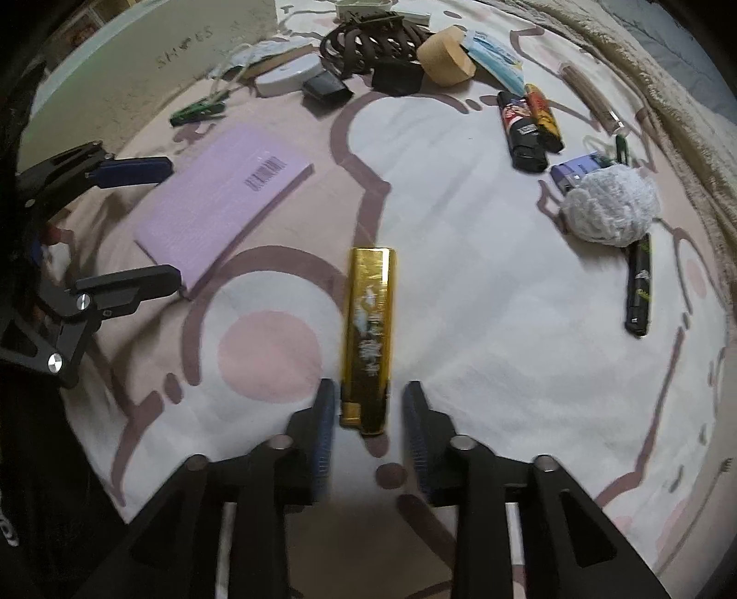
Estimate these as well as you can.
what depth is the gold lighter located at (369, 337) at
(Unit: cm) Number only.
11.6
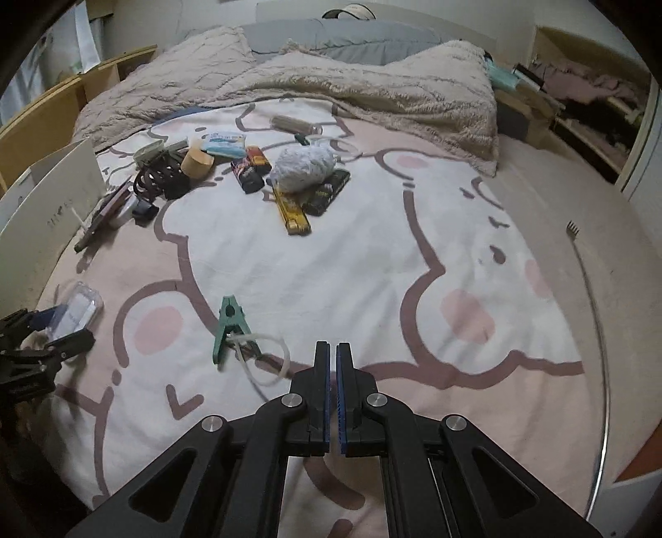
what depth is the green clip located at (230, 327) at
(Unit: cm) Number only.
15.8
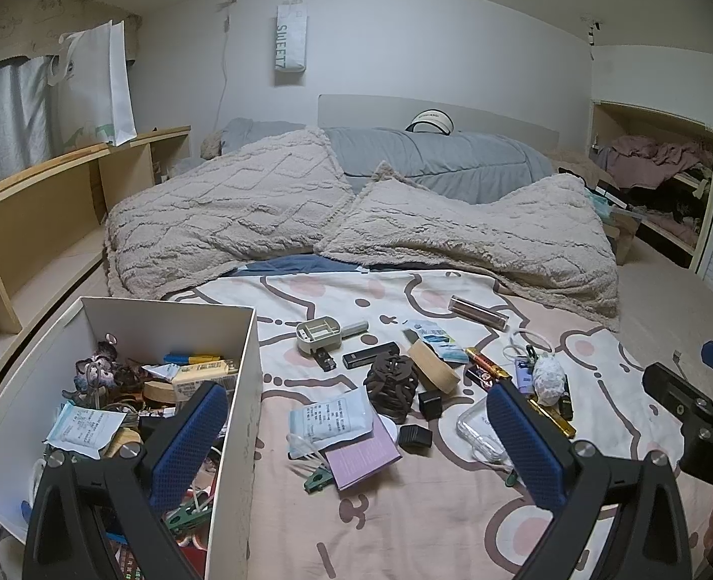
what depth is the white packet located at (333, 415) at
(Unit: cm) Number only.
30.8
